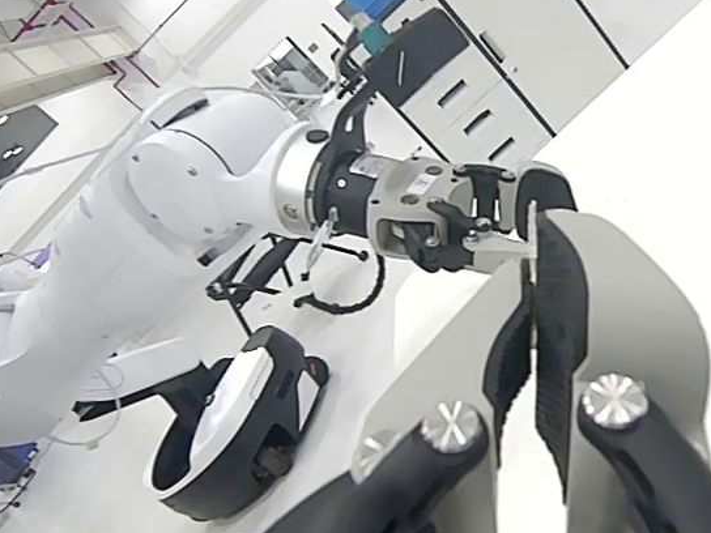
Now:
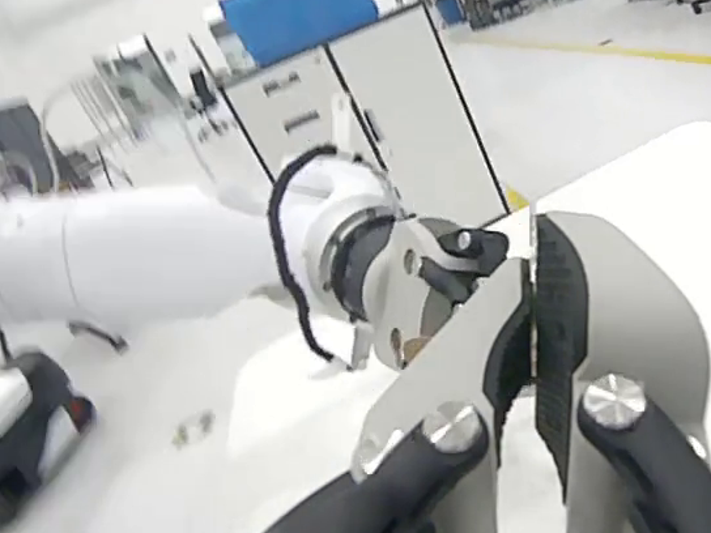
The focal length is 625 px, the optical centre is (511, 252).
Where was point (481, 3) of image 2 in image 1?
out of view
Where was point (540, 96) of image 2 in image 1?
out of view
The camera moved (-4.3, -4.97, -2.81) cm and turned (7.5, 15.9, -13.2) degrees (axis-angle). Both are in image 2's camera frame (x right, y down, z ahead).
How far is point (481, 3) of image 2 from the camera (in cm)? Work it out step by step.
Same point in image 1: out of view, so can't triangulate
Estimated depth ≈ 638.0 cm
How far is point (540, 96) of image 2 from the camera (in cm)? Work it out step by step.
Same point in image 1: out of view, so can't triangulate
Estimated depth ≈ 423.0 cm
